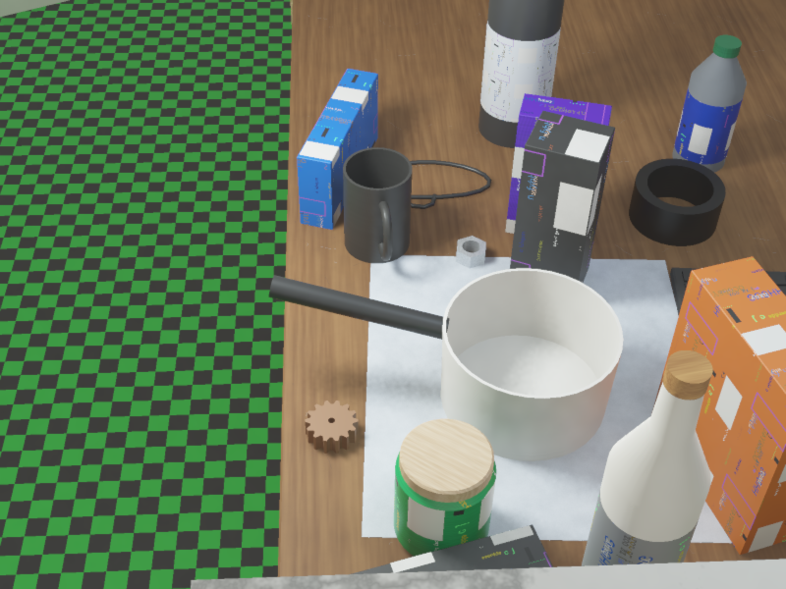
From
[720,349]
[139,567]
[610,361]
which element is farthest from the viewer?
[139,567]

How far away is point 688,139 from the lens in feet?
4.489

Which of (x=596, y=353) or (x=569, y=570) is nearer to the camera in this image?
(x=569, y=570)

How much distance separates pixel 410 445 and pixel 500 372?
22.4 centimetres

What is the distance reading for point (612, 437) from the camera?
42.90 inches

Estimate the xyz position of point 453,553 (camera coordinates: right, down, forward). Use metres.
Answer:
(0.051, 0.219, 0.948)

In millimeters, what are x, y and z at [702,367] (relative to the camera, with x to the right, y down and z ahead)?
(207, 49, 751)

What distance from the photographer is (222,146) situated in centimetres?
288.4

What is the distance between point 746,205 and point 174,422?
128.5 centimetres

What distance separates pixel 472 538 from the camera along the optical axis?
962 millimetres

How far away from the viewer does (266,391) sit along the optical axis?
2.296 metres

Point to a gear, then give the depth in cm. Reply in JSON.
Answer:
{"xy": [331, 426], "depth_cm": 106.9}

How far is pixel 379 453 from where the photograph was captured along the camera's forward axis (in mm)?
1071

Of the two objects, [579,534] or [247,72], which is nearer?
[579,534]

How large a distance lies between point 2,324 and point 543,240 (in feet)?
5.252

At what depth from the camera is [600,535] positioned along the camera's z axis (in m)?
0.866

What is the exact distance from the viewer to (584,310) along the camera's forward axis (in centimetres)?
112.0

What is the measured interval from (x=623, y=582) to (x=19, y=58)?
300.6 cm
